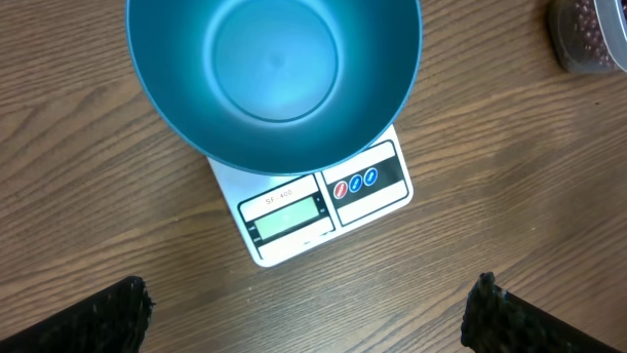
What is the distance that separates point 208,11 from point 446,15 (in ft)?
0.71

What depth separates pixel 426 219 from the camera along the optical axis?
31.8 cm

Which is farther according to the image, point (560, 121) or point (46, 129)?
point (560, 121)

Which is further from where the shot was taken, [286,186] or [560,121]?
[560,121]

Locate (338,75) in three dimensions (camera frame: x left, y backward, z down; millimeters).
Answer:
(-19, -255, -77)

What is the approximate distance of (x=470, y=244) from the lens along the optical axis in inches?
12.88

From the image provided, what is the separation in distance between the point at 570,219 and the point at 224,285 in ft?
1.16

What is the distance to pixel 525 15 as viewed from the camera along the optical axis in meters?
0.33

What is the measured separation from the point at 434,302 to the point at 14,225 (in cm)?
37.0

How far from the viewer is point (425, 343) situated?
0.32 meters

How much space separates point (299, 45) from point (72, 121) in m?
0.19

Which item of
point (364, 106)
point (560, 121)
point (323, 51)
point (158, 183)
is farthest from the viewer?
point (560, 121)

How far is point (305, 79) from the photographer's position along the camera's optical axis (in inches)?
9.99

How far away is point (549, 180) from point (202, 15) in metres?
0.35

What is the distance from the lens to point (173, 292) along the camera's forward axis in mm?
283

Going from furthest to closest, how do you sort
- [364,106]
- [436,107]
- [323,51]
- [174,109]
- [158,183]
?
[436,107], [158,183], [323,51], [364,106], [174,109]

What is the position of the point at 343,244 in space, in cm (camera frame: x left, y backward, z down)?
(-2.7, -30.6, 6.3)

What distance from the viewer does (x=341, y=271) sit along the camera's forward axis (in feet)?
1.01

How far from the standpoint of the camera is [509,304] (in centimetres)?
7.8

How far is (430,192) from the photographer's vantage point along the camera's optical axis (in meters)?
0.32

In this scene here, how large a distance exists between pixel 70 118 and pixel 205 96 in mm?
123

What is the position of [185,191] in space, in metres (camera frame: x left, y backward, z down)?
(0.108, -0.281, 0.013)
